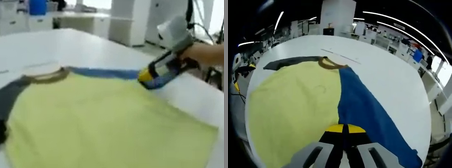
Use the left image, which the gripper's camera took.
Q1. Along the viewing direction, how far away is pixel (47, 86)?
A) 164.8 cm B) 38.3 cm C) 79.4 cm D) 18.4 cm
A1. B

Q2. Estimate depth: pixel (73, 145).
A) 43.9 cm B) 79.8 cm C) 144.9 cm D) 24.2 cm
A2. D

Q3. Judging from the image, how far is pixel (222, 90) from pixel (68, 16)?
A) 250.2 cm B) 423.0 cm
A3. A

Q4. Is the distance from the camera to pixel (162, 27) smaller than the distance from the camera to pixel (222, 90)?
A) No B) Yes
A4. B

